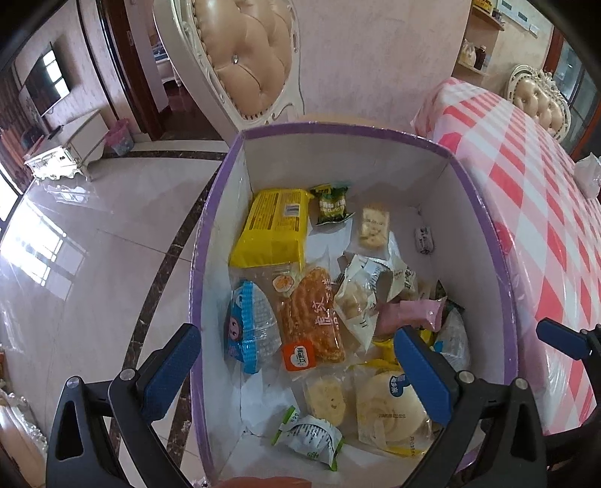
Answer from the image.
[request] Which is at a greater distance from the camera, the small green packet @ (332, 204) or the round bun @ (390, 405)? Tell me briefly.
[reply] The more distant is the small green packet.
[request] Distance of the orange pastry pack @ (313, 319) from the lens (mm)? Tell me briefly.
[reply] Looks like 191 mm.
[request] Would you say the yellow pack @ (276, 227) lies more than 100 mm from where the camera is? Return a boolean.
[reply] True
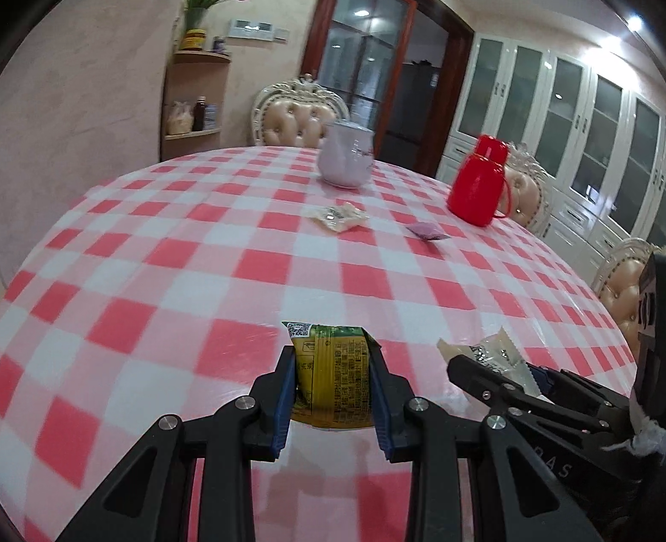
[request] Which is at a greater distance from the camera, the spot at (115, 224) or the spot at (433, 483)? Tell me briefly.
[reply] The more distant is the spot at (115, 224).
[request] Distance of the spot at (198, 182) from the lens (mm)? Tell me briefly.
[reply] Looks like 443 mm.
[request] Would you say the yellow-green snack packet @ (333, 373) lies more than 200 mm from where the camera is? Return a boolean.
[reply] False
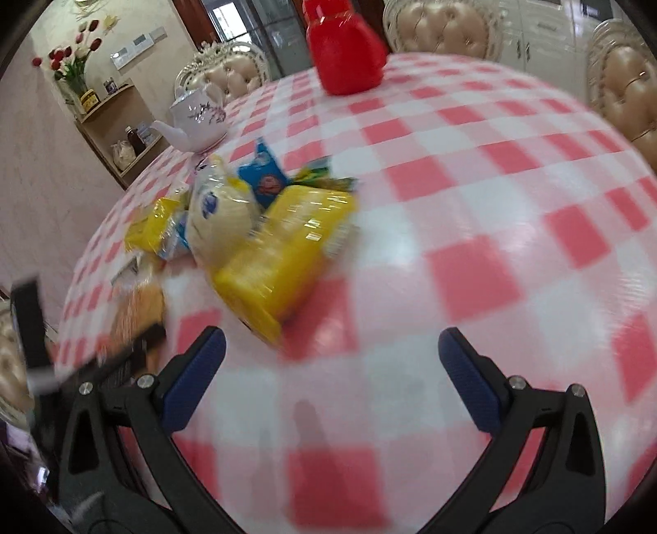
[request] Which is at a greater distance from the camera, the spot at (344, 394) or the pink-and-white checked table @ (471, 230)? Tell me briefly.
[reply] The more distant is the pink-and-white checked table @ (471, 230).
[request] Distance of the spot at (321, 226) from the lens (mm)? Tell me briefly.
[reply] Looks like 164 mm.
[request] Would you say the spot at (211, 388) lies more than 290 mm from where the camera is? Return a boolean.
[reply] False
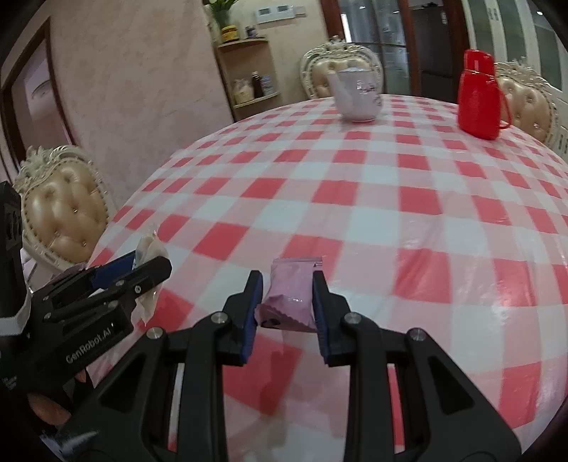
[request] Which is at a greater distance from the camera, the pink wrapper @ (292, 295) or the spot at (260, 356)? Tell me briefly.
[reply] The more distant is the spot at (260, 356).
[request] Distance of the spot at (251, 210) from the lens (mm)? Tell me briefly.
[reply] Looks like 282 mm.
[request] Would you say the spot at (388, 313) lies more than 300 mm from where the camera is? Return a boolean.
[reply] False
